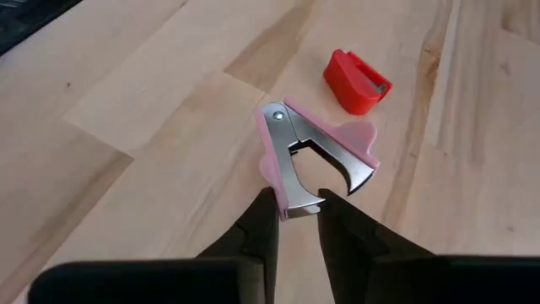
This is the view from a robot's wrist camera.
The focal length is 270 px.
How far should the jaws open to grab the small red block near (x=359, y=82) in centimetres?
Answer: 3.7cm
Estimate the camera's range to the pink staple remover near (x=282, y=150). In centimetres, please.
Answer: 10.7cm
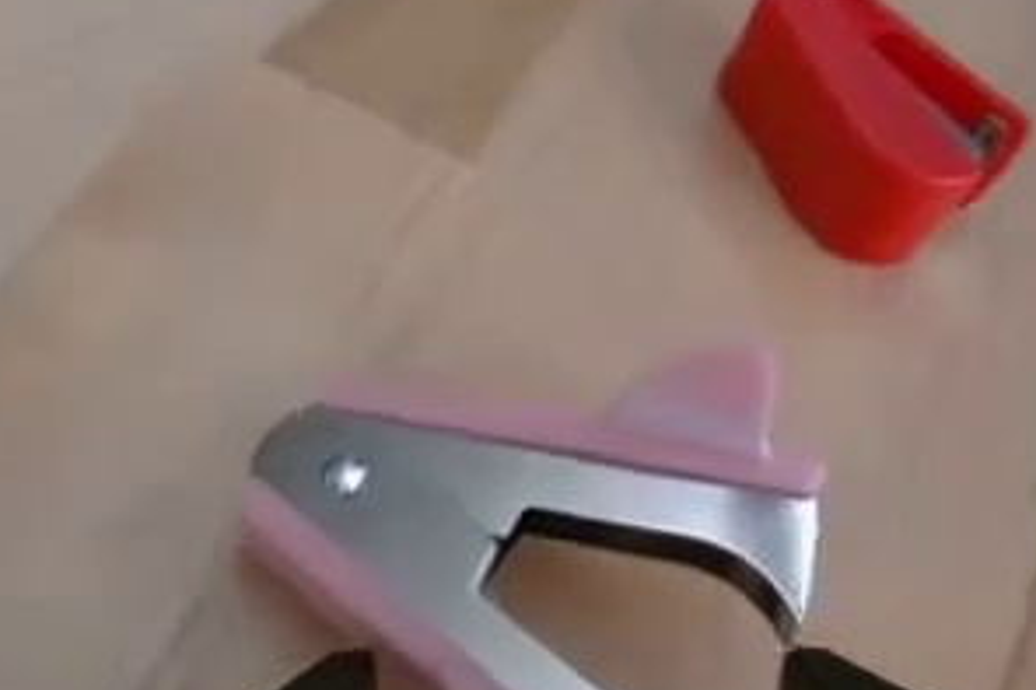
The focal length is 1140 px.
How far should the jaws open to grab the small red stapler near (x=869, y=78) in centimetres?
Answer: 3.7cm
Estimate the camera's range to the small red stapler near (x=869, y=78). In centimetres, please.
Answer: 14.1cm
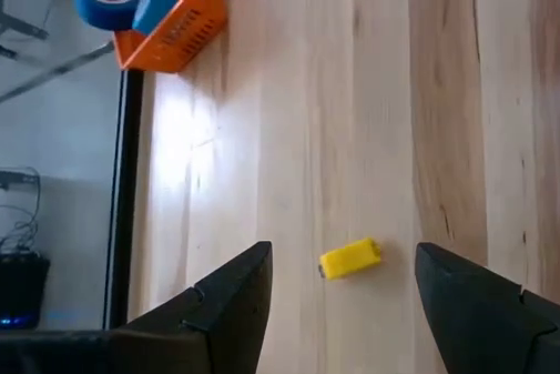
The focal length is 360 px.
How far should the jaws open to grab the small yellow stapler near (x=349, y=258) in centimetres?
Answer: 1.9cm
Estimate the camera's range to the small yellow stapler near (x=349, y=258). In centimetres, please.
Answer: 23.5cm
